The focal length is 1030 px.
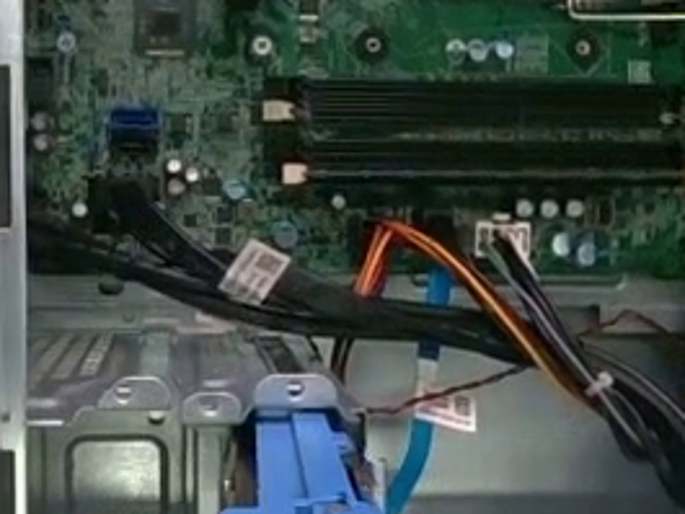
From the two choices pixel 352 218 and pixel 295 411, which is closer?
pixel 295 411

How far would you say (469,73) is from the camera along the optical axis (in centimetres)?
36.6

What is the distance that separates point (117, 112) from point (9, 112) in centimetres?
14.5

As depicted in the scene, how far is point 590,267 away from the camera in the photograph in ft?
1.233

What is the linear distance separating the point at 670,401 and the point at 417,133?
11.9 cm

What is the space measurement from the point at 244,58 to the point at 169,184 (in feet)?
0.168

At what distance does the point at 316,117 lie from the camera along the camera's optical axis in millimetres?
350

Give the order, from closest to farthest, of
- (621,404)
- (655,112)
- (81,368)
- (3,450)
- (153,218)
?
(3,450)
(81,368)
(153,218)
(621,404)
(655,112)

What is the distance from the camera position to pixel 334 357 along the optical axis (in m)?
0.310

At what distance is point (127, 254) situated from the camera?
0.303 meters

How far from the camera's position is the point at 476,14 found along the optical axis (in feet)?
1.197

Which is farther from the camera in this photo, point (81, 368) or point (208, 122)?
point (208, 122)

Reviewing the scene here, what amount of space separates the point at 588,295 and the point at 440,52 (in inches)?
4.06

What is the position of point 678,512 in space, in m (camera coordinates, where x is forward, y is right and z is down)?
(0.406, 0.127, 0.098)

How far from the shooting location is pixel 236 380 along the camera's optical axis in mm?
240

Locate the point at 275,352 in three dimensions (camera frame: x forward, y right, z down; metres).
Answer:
(0.290, -0.019, 0.027)

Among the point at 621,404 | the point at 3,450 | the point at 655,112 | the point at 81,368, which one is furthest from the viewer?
the point at 655,112

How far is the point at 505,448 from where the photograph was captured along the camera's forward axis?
394 mm

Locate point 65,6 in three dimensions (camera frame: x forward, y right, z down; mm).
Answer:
(340, -94, -85)

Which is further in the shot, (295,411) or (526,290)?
(526,290)

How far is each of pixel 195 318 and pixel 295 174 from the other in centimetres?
6.4

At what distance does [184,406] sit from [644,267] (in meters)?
0.220

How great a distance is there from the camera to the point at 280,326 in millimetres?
300
